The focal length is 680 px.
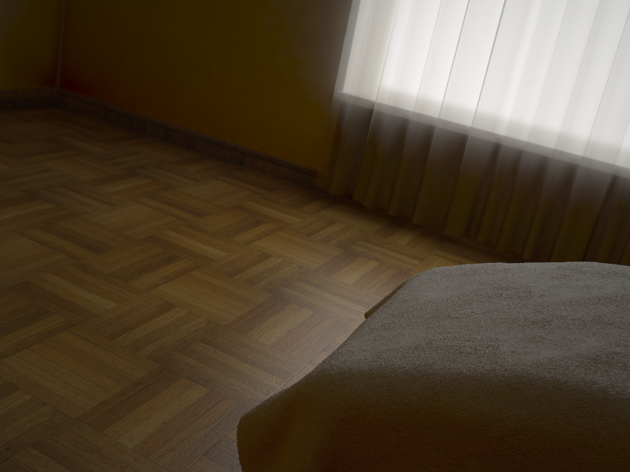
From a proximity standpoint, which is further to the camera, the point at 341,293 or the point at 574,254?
the point at 574,254

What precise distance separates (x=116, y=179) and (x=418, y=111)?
1.26 meters

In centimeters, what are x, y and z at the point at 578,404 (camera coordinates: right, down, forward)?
(33, 21, 86)

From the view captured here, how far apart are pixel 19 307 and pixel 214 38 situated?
185 cm

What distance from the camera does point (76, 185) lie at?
8.66ft

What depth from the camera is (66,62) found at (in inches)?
144

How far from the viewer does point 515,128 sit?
2.58 m

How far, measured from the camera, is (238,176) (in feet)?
10.3

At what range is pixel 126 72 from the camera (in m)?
3.49

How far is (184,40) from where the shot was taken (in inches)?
129

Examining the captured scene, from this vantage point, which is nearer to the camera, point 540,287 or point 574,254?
point 540,287

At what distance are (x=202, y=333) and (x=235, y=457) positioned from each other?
469 millimetres

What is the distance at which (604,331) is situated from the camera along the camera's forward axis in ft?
3.35

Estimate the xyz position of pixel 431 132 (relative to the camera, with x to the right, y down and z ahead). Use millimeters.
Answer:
(476, -426, 2763)

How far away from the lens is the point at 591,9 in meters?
2.38

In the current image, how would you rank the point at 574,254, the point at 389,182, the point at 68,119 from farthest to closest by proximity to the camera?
the point at 68,119 → the point at 389,182 → the point at 574,254

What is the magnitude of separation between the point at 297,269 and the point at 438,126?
2.88 ft

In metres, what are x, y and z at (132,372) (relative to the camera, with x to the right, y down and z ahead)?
(-0.41, 0.31, 1.59)

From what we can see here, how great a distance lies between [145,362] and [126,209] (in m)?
1.00

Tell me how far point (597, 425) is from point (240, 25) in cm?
267

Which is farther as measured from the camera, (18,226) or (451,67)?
(451,67)

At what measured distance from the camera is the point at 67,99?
3709mm

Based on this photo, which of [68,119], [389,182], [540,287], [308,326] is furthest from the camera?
[68,119]
